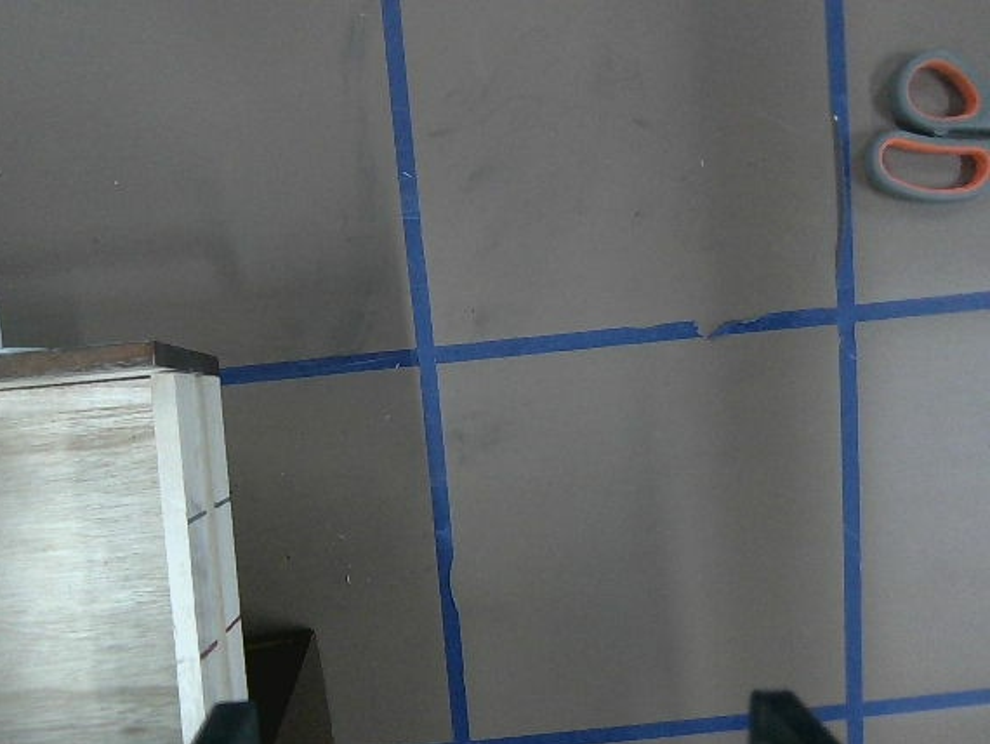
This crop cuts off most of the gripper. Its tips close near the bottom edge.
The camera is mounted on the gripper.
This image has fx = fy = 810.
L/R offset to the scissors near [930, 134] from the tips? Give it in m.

0.254 m right

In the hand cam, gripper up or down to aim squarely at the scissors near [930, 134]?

up

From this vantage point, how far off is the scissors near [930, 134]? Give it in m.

0.438 m

